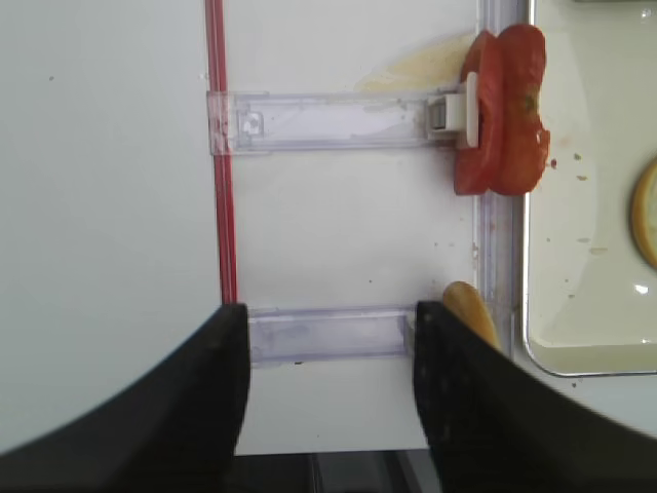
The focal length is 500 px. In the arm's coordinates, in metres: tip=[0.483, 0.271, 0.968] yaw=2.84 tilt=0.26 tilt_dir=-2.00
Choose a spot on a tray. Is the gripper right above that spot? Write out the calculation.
Tray: at (589, 282)
Going straight down, the gripper lands at: (317, 229)
Error right in the picture ≈ 0.177 m
Error up in the picture ≈ -0.036 m
Picture right, in the arm's axes = (cos(yaw), sin(yaw)) = (cos(2.84), sin(2.84)) = (-0.955, 0.297)
Picture up, in the arm's axes = (-sin(yaw), cos(yaw)) = (-0.297, -0.955)
Move = error right * picture right + error up * picture up = 0.177 * (-0.955, 0.297) + (-0.036) * (-0.297, -0.955) = (-0.158, 0.087) m
Target = tip + move = (0.483, 0.271) + (-0.158, 0.087) = (0.325, 0.358) m
Length of the move = sqrt((-0.158)^2 + 0.087^2) = 0.180 m
Lined up (within 0.02 m)? 0.180 >= 0.02, so no
